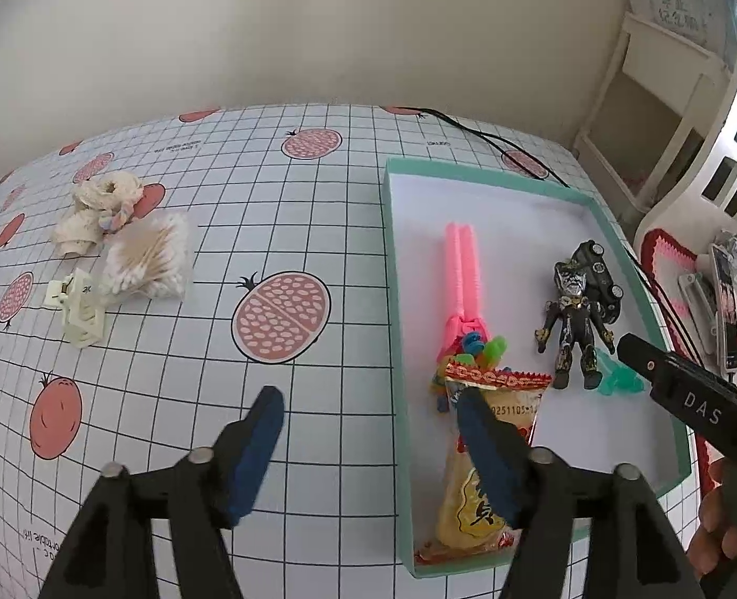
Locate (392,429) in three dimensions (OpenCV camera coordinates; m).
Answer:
(0.013, 0.073, 0.171)

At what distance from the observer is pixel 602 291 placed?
0.203 meters

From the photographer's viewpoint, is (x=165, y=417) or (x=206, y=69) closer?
(x=165, y=417)

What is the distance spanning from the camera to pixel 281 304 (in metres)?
0.208

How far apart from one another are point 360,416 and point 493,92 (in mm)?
522

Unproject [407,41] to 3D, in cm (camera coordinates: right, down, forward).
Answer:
(5.7, -38.4, 36.5)

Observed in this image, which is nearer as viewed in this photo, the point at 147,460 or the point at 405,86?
the point at 147,460

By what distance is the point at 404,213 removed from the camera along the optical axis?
25.9 cm

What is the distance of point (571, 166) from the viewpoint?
36.9 cm

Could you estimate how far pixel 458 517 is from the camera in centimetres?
11.5

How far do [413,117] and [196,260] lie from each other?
321mm

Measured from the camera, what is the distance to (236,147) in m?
0.310

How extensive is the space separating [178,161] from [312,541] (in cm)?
37.7

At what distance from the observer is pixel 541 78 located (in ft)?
1.260

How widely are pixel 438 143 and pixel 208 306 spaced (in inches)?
11.89

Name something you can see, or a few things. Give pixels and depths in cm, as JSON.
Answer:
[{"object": "bench", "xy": [291, 200], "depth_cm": 26.5}, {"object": "tray", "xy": [395, 284], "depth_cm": 19.3}, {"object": "swabs", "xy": [145, 262], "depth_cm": 18.6}]

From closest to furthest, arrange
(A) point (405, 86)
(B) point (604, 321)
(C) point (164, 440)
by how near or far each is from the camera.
(C) point (164, 440)
(B) point (604, 321)
(A) point (405, 86)

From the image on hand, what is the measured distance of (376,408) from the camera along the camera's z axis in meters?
0.177
